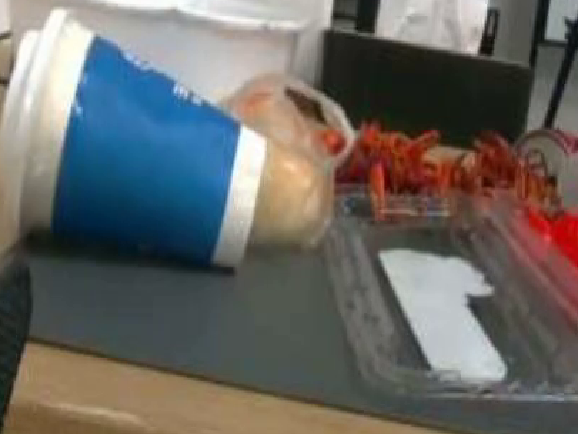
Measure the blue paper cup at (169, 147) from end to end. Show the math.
Real span ~ 12.3 cm
Edges: (3, 114), (262, 166)
Span in pixels = sqrt((262 - 3)**2 + (166 - 114)**2) = 264 px
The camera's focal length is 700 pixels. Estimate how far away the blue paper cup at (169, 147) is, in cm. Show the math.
Depth = focal length * real span / span in pixels = 700 * 12.3 / 264 = 32.6 cm
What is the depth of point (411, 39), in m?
0.76
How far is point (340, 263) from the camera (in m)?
0.36
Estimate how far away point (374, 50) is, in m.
0.71
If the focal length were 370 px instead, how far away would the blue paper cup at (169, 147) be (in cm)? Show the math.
Depth = focal length * real span / span in pixels = 370 * 12.3 / 264 = 17.2 cm
